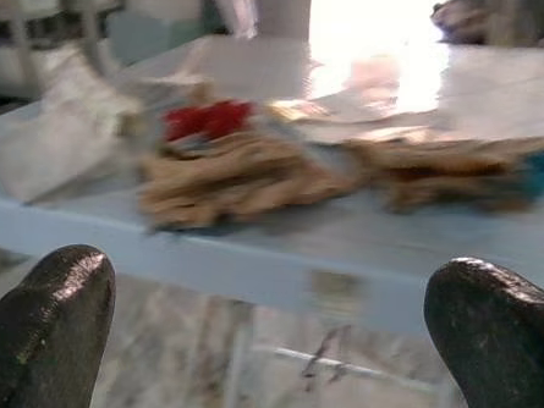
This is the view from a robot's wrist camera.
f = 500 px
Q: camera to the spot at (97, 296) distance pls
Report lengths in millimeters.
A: 87 mm
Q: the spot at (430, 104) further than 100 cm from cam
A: no
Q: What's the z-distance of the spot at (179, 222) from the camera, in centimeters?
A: 27.8 cm
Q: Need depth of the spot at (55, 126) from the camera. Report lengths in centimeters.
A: 33.1 cm
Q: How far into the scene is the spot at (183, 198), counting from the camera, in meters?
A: 0.298 m
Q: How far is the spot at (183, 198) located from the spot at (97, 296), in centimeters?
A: 21.4 cm
